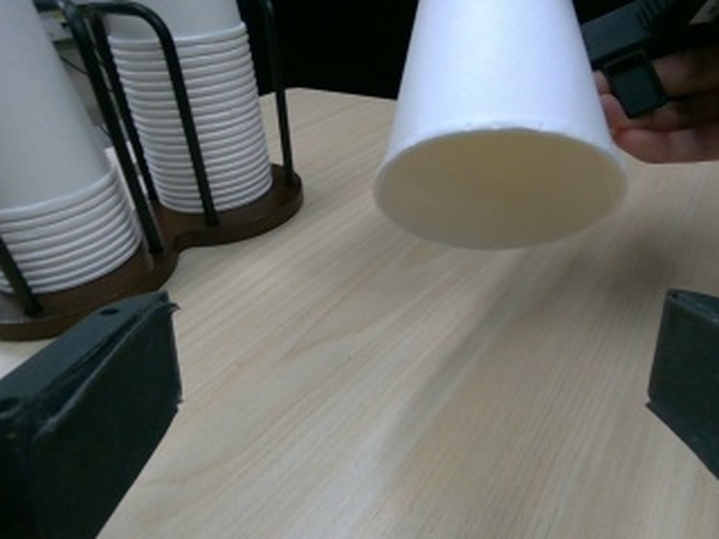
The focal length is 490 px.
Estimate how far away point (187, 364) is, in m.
0.209
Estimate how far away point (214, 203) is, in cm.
29.4
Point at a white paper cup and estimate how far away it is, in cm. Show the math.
Location: (499, 178)
Edge pixels: (394, 124), (605, 124)
Span in pixels = 605 - 394 = 211 px
True span ≈ 6.0 cm
Distance = focal length · true span / span in pixels = 490 · 6.0 / 211 = 13.9 cm
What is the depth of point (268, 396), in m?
0.192
